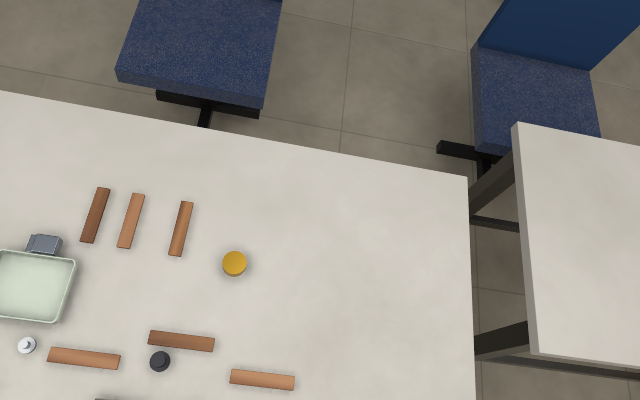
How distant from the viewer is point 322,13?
2.261 metres

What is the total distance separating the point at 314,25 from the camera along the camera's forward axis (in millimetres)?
2220

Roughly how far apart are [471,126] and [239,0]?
1.181 metres

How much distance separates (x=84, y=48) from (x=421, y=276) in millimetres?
1704

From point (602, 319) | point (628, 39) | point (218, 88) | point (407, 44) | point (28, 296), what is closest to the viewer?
point (28, 296)

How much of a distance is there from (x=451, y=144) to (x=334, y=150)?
0.485 meters

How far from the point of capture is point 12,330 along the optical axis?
0.833 m

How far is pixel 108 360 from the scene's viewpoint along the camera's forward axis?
32.85 inches

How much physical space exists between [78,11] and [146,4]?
0.749 metres

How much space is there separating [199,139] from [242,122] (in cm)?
89.6

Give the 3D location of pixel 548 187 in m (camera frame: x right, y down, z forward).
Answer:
(0.579, -0.032, 1.183)

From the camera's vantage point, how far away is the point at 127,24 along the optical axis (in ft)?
6.636

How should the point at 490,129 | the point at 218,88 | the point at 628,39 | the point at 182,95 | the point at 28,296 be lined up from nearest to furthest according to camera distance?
the point at 28,296, the point at 218,88, the point at 490,129, the point at 182,95, the point at 628,39

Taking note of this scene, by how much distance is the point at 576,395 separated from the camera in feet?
5.653

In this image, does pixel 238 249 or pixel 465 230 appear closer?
pixel 238 249

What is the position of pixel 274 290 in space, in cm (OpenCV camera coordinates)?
(-9.2, 18.4, 94.8)

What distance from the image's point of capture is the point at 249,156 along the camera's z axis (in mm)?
1061

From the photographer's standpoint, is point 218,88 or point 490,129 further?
point 490,129

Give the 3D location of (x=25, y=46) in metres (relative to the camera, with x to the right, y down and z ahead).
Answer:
(-1.191, -0.621, 1.887)

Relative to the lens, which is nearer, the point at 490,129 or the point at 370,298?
the point at 370,298

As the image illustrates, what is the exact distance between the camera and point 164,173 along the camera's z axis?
1.007 meters

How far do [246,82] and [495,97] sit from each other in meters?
0.836

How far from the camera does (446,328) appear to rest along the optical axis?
98.3 cm
